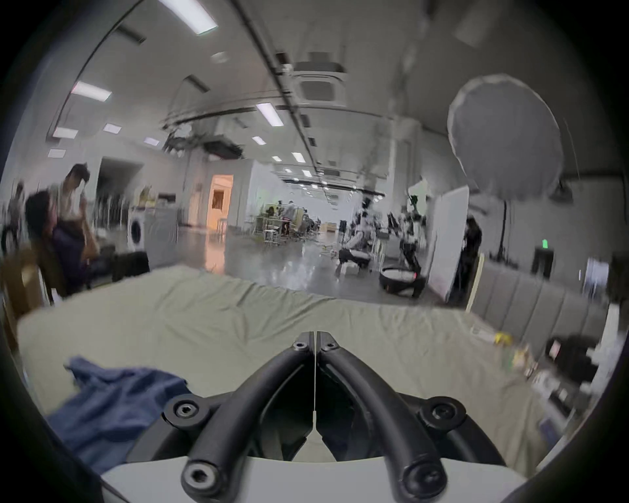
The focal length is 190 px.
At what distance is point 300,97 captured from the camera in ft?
9.004

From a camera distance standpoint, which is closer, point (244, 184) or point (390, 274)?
point (390, 274)

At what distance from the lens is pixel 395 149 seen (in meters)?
5.194

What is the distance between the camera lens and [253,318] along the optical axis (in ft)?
2.126

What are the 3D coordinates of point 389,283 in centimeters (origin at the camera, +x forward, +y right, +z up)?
(259.8, 110.2, -45.6)

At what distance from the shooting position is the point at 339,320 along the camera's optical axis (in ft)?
2.449

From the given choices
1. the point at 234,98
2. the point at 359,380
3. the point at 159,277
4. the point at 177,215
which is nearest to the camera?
the point at 359,380

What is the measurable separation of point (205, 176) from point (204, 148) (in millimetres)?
1226

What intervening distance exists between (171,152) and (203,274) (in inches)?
294.70

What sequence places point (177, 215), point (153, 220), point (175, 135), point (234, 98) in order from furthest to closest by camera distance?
point (175, 135), point (234, 98), point (177, 215), point (153, 220)

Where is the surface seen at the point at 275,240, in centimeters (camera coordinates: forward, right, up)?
(548.9, -117.7, 34.2)

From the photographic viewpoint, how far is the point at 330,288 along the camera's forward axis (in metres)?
2.685

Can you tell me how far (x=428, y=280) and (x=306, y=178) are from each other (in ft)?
17.885

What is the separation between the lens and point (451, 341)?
60.7 centimetres

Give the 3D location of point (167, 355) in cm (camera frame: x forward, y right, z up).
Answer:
(34.3, -39.1, -27.4)

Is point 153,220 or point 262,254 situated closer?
point 153,220

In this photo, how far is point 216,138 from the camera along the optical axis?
17.196 feet

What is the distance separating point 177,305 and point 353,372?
77.6 centimetres

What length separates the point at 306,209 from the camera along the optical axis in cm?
682.1

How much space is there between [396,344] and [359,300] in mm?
1808

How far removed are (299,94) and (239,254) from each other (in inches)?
138.79

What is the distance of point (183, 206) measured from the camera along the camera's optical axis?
5936 millimetres

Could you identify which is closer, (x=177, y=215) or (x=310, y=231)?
(x=177, y=215)
